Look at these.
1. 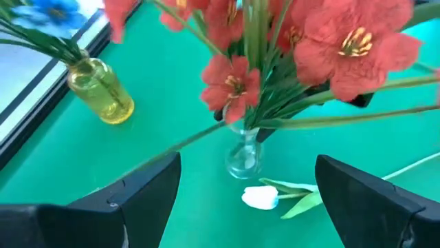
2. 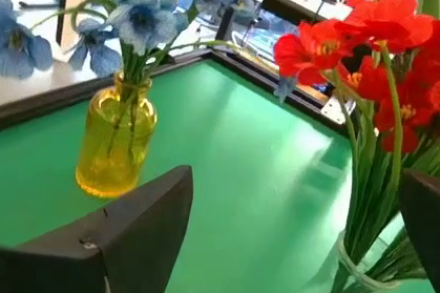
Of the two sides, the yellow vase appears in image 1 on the left.
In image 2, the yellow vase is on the left.
